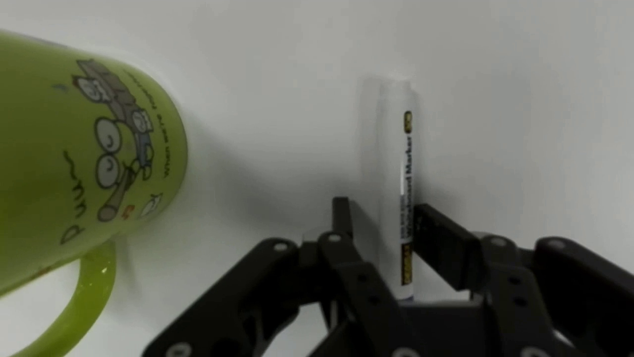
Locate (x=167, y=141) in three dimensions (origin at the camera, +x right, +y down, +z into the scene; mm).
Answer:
(-64, -17, 153)

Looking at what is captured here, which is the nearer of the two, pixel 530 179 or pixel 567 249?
pixel 567 249

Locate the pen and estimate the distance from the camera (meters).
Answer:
(396,174), 0.161 meters

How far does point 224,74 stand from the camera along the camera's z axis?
166mm

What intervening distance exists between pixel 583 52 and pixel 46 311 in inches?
11.47

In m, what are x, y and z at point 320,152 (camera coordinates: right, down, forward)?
(0.000, -0.013, 0.168)

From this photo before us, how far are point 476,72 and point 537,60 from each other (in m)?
0.02

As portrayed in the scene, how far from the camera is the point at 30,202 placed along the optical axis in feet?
0.29

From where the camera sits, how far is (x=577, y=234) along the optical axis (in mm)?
163

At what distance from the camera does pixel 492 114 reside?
15.7 centimetres

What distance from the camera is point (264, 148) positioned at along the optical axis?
170 millimetres

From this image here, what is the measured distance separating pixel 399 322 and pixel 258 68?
126 mm

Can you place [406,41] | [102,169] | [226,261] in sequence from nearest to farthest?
[102,169]
[406,41]
[226,261]

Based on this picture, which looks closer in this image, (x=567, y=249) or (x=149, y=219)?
(x=567, y=249)

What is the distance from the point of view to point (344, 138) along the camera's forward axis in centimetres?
16.6

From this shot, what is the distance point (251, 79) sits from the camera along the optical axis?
16.5 centimetres

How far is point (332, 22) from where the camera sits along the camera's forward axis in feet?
0.52

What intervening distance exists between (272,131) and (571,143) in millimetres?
131
